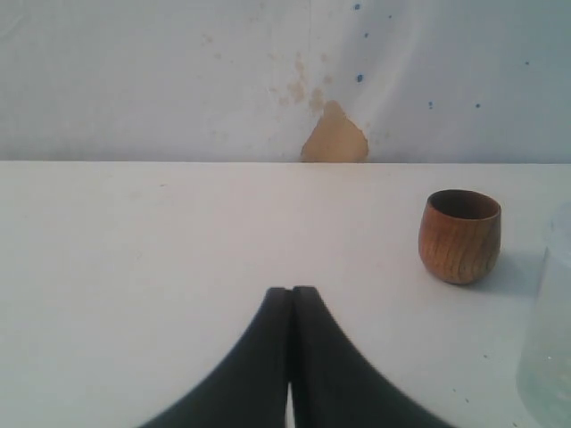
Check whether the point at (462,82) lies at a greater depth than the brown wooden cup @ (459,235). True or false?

True.

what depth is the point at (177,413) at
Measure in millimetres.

63

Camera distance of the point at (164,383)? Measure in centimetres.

29.6

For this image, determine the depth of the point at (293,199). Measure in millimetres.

541

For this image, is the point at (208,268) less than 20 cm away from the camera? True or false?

False.

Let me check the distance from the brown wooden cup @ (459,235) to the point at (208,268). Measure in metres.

0.223

